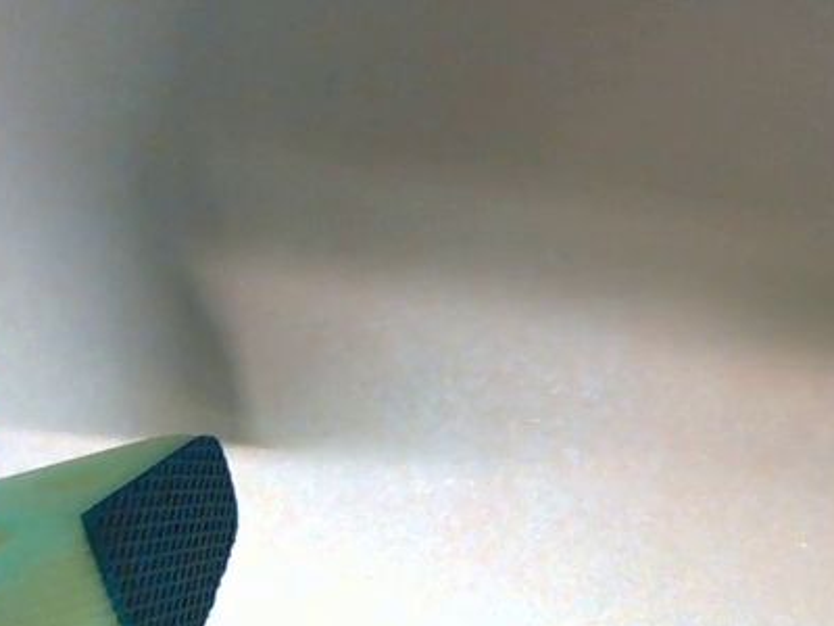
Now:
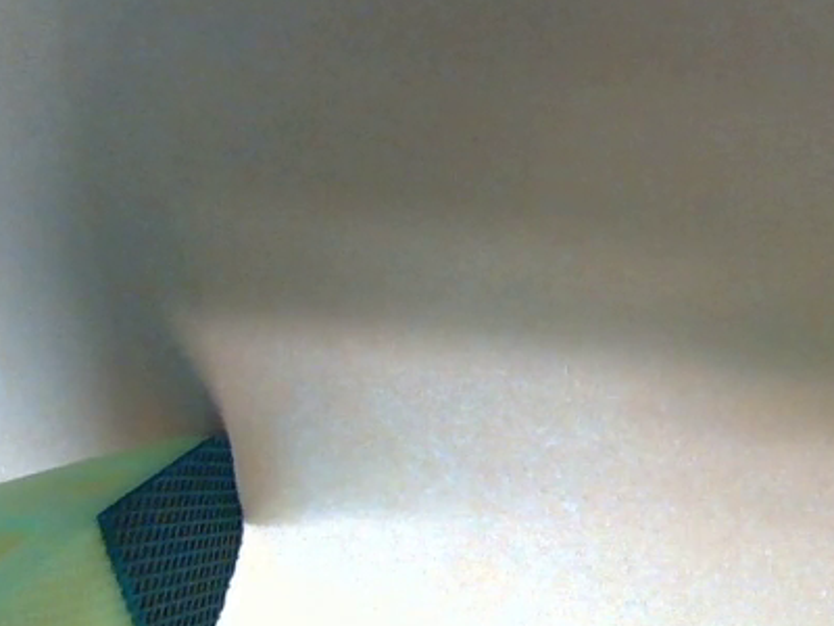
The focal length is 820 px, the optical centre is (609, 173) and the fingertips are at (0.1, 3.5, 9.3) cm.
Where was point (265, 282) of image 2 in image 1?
[301, 231]
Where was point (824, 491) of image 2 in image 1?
[808, 443]
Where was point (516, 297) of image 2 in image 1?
[532, 248]
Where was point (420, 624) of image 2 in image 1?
[424, 563]
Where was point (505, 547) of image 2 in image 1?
[508, 489]
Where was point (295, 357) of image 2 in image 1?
[323, 302]
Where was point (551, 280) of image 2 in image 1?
[569, 230]
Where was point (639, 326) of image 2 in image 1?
[643, 280]
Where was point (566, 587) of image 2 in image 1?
[563, 531]
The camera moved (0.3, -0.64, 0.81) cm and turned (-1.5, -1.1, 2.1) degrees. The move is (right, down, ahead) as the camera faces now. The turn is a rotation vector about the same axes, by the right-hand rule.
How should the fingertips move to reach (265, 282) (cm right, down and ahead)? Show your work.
Match in image 1: (301, 231)
Lens distortion: small
Corrected for the turn = (301, 231) rotated by (1.5, 1.1, -2.1) degrees = (321, 220)
Shift in y = 220 − 282 = -62 px
Pixels from centre = 220 − 173 = 47 px
Depth = (focal length × move down − pixels from centre × move ahead) ÷ shift = (820 × (-0.64) − 47 × 0.81) ÷ (-62) = (-524.8 − 38.07) ÷ (-62) = -562.87 ÷ (-62) = 9.1 cm
Right of the camera = (x − centre x) × depth ÷ focal length = (265 − 609) × 9.1 ÷ 820 = -3.8 cm
Down from the camera = (y − centre y) × depth ÷ focal length = (282 − 173) × 9.1 ÷ 820 = 1.2 cm
Offset = (right, down, depth) − fingertips = (-3.8, 1.2, 9.1) − (0.1, 3.5, 9.3) = (-3.9, -2.3, -0.2) cm
Between the fingers? no
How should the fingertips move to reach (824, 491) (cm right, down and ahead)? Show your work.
Match in image 1: (808, 443)
Lens distortion: small
Corrected for the turn = (808, 443) rotated by (1.5, 1.1, -2.1) degrees = (832, 413)
Shift in y = 413 − 491 = -78 px
Pixels from centre = 413 − 173 = 240 px
Depth = (focal length × move down − pixels from centre × move ahead) ÷ shift = (820 × (-0.64) − 240 × 0.81) ÷ (-78) = (-524.8 − 194.4) ÷ (-78) = -719.2 ÷ (-78) = 9.2 cm
Right of the camera = (x − centre x) × depth ÷ focal length = (824 − 609) × 9.2 ÷ 820 = 2.4 cm
Down from the camera = (y − centre y) × depth ÷ focal length = (491 − 173) × 9.2 ÷ 820 = 3.6 cm
Offset = (right, down, depth) − fingertips = (2.4, 3.6, 9.2) − (0.1, 3.5, 9.3) = (2.3, 0.1, -0.1) cm
Between the fingers? maybe
